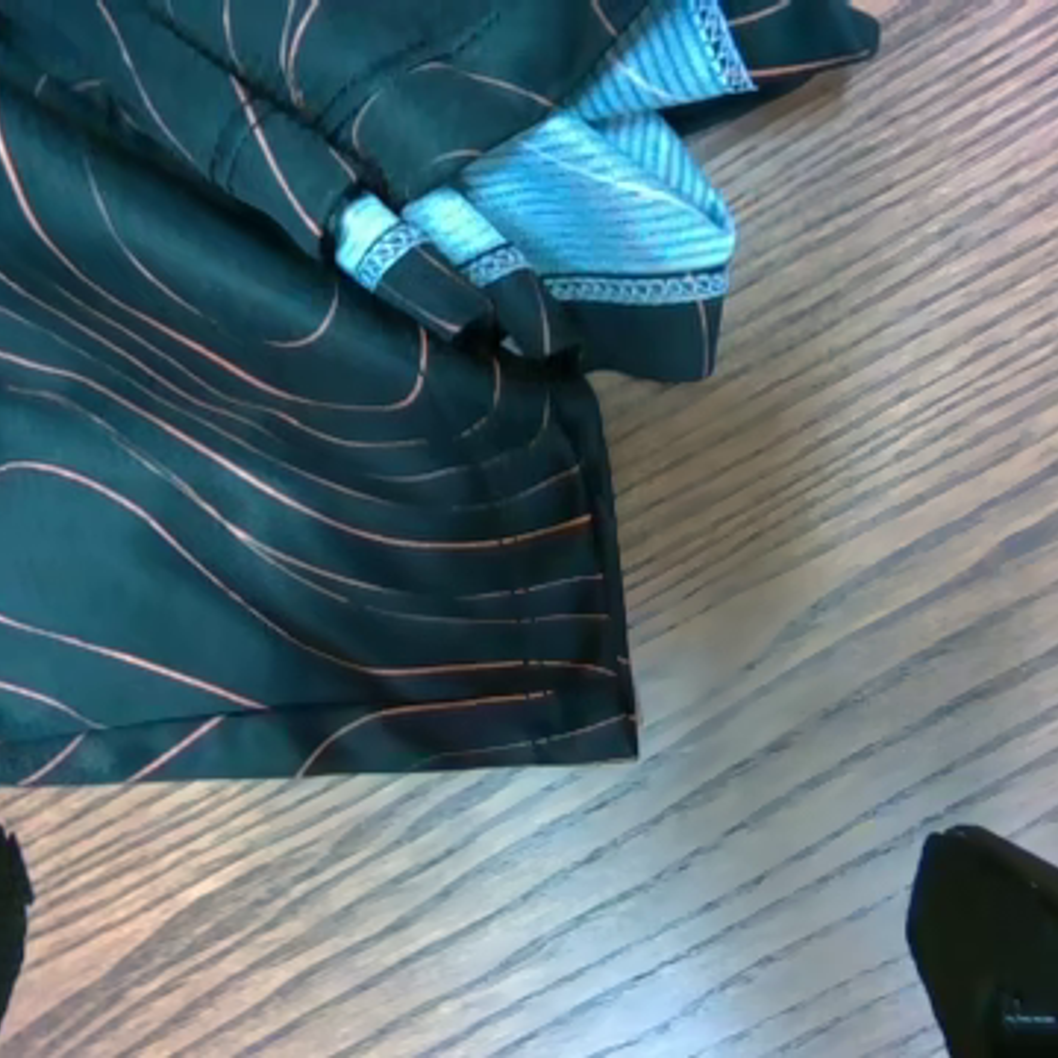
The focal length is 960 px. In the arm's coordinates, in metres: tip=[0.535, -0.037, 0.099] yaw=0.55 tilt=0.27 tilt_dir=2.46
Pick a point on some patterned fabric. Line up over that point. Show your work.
Patterned fabric: pixel (42, 501)
Going straight down, the gripper lands at: (514, 613)
Error right in the image ≈ -0.100 m
Error up in the image ≈ 0.021 m
Image right, in the arm's axes = (cos(yaw), sin(yaw)) = (cos(0.55), sin(0.55)) = (0.853, 0.523)
Image up, in the arm's axes = (-sin(yaw), cos(yaw)) = (-0.523, 0.853)
Move = error right × image right + error up × image up = -0.100 × (0.853, 0.523) + 0.021 × (-0.523, 0.853) = (-0.096, -0.034) m
Target = tip + move = (0.535, -0.037) + (-0.096, -0.034) = (0.439, -0.071) m
Distance to move = √((-0.096)² + (-0.034)²) = 0.102 m
Already lined up (within 0.02 m)? 0.102 ≥ 0.02, so no
